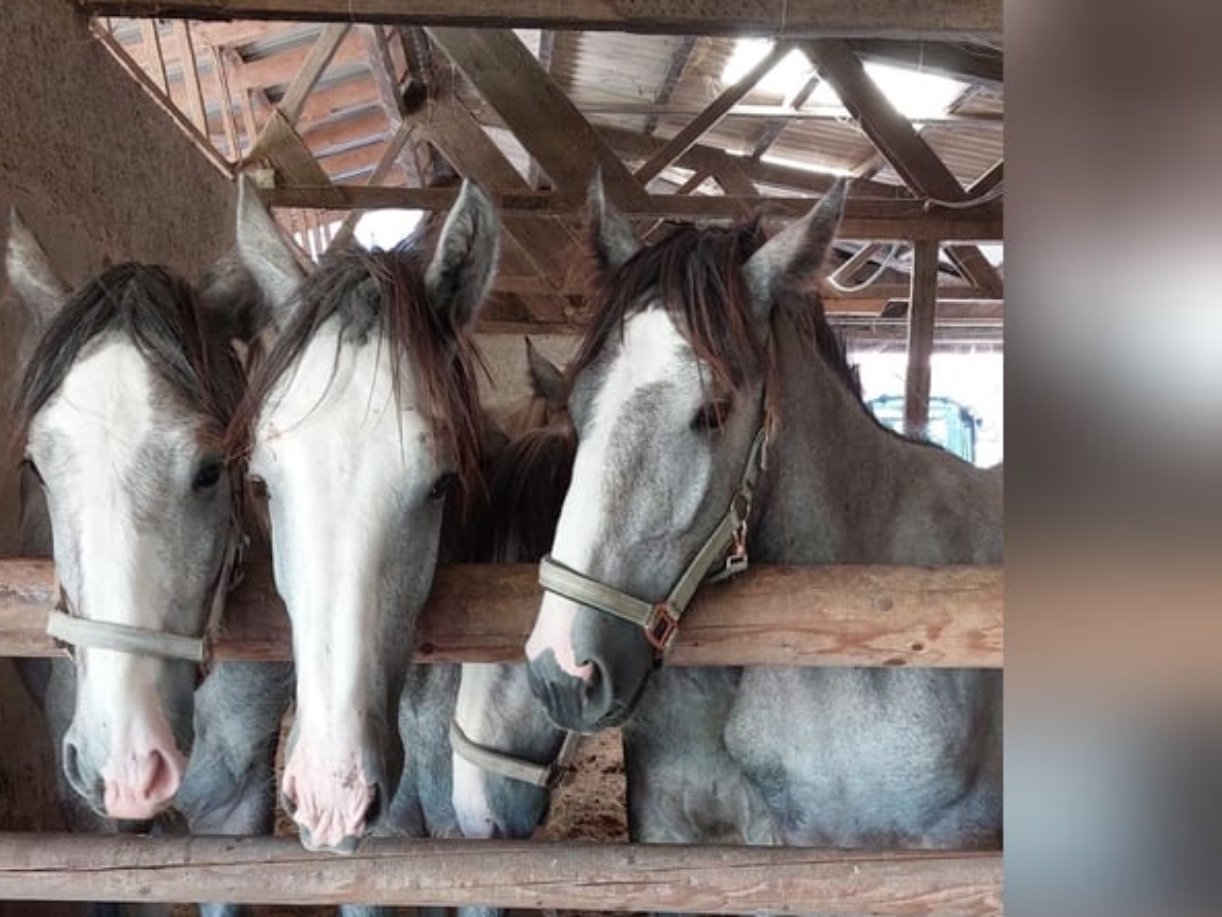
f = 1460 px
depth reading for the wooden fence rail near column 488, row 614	1.67 m
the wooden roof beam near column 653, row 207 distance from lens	4.08 m
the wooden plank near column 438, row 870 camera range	1.59 m
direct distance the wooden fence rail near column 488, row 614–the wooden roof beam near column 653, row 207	2.71 m
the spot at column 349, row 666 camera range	1.49 m
